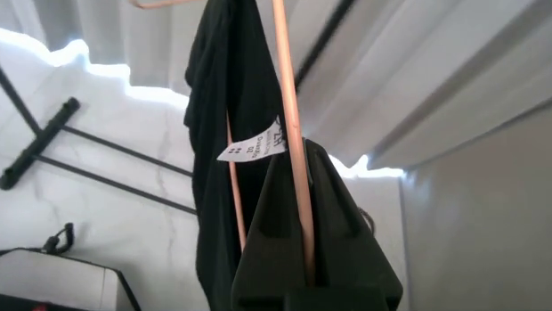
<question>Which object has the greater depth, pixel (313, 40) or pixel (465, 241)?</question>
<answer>pixel (465, 241)</answer>
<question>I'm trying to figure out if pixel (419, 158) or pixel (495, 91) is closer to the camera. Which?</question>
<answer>pixel (495, 91)</answer>
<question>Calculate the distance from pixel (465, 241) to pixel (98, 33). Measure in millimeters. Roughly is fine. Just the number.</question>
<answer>1669</answer>
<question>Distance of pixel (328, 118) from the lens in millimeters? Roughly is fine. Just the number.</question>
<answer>1150</answer>
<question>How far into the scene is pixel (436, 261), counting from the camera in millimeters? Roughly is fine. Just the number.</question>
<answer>1249</answer>
